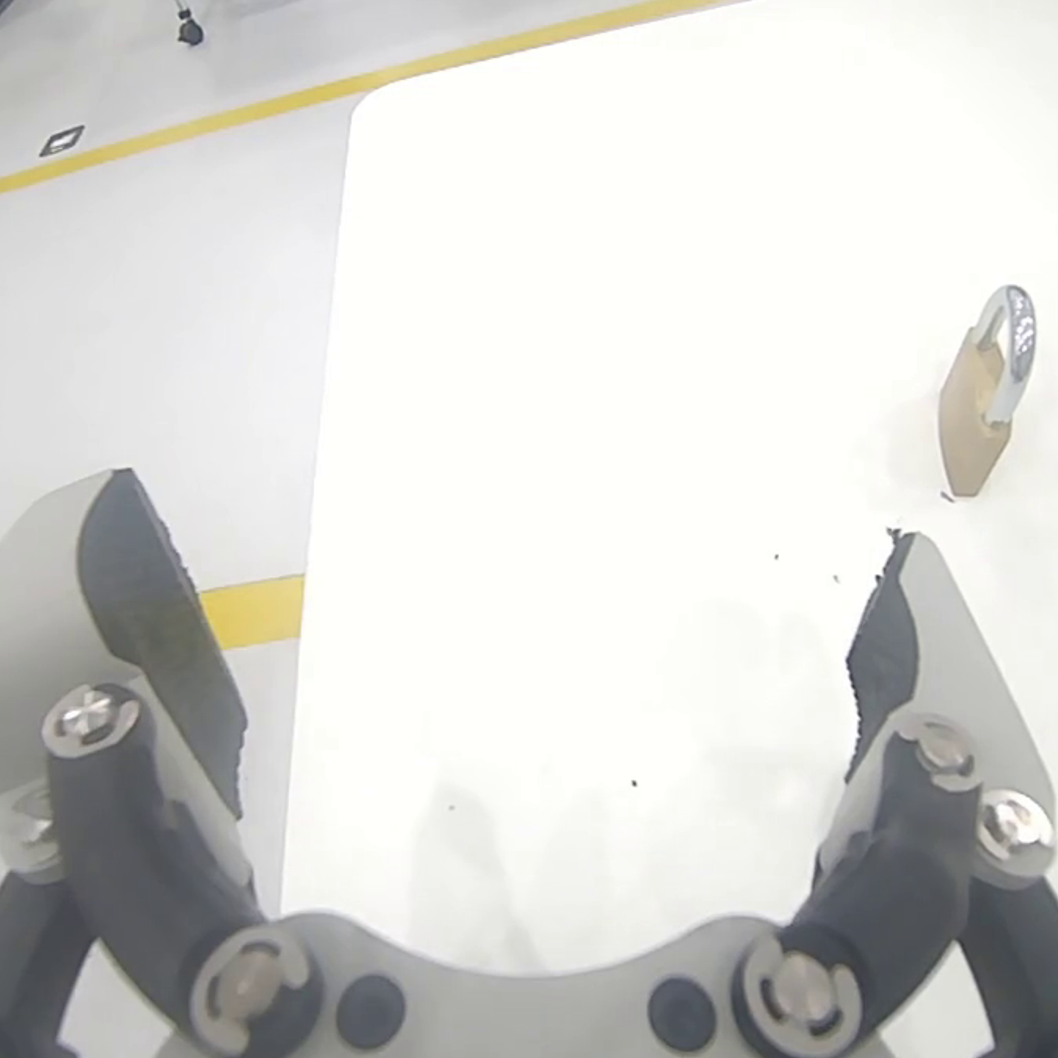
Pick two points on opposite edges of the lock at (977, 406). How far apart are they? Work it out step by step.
True span ≈ 6.7 cm
Edges: (948, 492), (1018, 287)
Span in the image = √((1018 − 948)² + (492 − 287)²) = 217 px
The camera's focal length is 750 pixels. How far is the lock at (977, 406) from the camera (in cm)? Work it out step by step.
Depth = focal length × true span ÷ span in the image = 750 × 6.7 ÷ 217 = 23.2 cm
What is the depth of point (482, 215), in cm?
37.6
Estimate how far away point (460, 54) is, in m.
1.881
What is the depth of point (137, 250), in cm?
167.4
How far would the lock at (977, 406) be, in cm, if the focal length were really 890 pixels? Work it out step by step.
Depth = focal length × true span ÷ span in the image = 890 × 6.7 ÷ 217 = 27.5 cm
